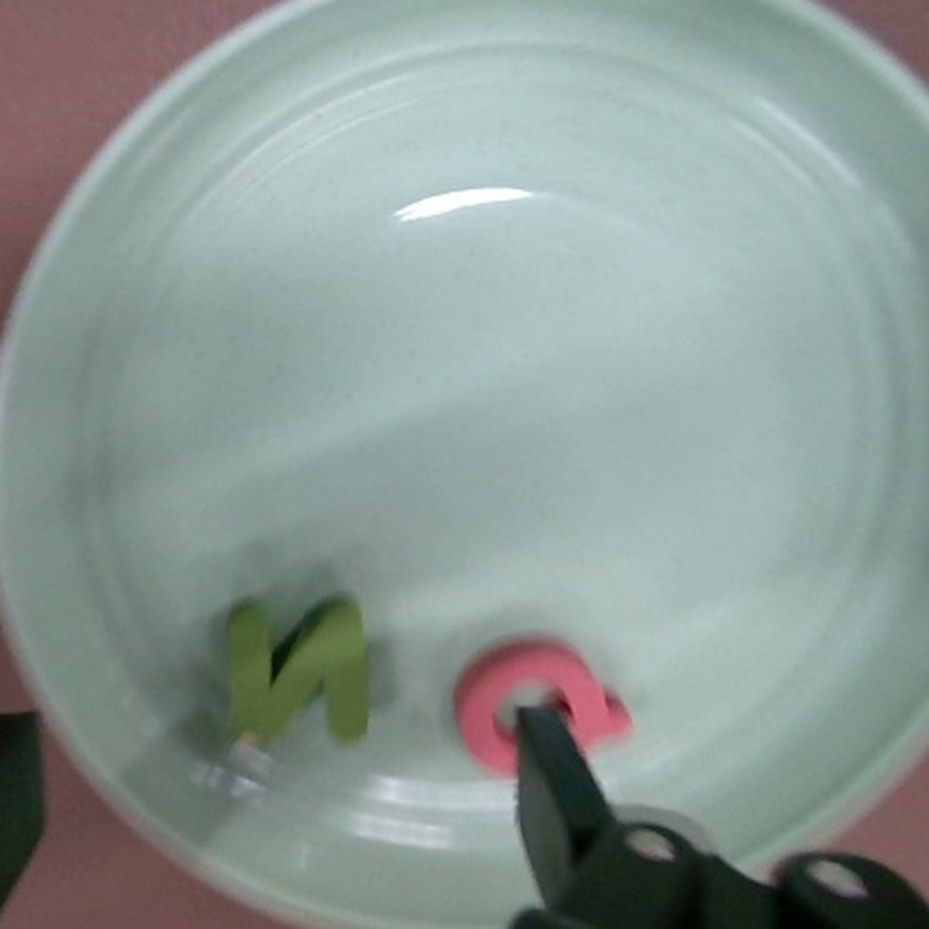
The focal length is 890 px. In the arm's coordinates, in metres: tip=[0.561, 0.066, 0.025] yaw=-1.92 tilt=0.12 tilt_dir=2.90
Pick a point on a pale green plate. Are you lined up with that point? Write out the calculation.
Pale green plate: at (560, 316)
Going straight down, the gripper lands at: (282, 664)
Offset right in the image ≈ 0.057 m
Offset up in the image ≈ 0.073 m
Image right, in the arm's axes = (cos(yaw), sin(yaw)) = (cos(-1.92), sin(-1.92)) = (-0.342, -0.940)
Image up, in the arm's axes = (-sin(yaw), cos(yaw)) = (0.940, -0.342)
Move = offset right × image right + offset up × image up = 0.057 × (-0.342, -0.940) + 0.073 × (0.940, -0.342) = (0.049, -0.079) m
New position = tip + move = (0.561, 0.066) + (0.049, -0.079) = (0.610, -0.013) m
Length of the move = √(0.049² + (-0.079)²) = 0.093 m
Lined up (within 0.02 m)? 0.093 ≥ 0.02, so no
